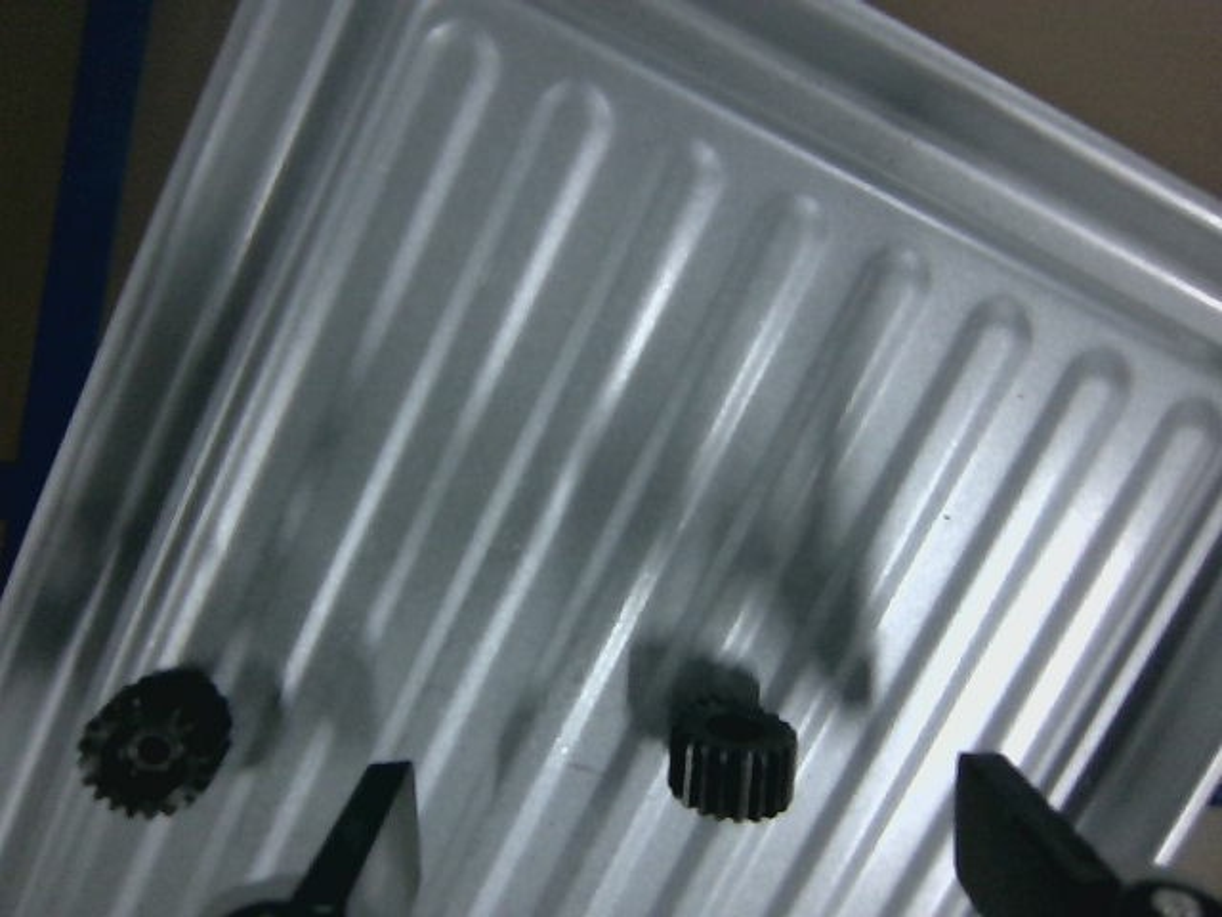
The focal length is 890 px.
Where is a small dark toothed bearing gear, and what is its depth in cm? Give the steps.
Pixel: (155, 746)
Opposite edges: (113, 698), (203, 789)
Apparent size = √((203 − 113)² + (789 − 698)²) = 128 px
Physical size ≈ 2.1 cm
Distance from the camera = focal length × physical size / apparent size = 890 × 2.1 / 128 = 14.6 cm
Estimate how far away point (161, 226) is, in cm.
14.6
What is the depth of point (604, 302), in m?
0.15
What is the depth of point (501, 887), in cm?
16.5
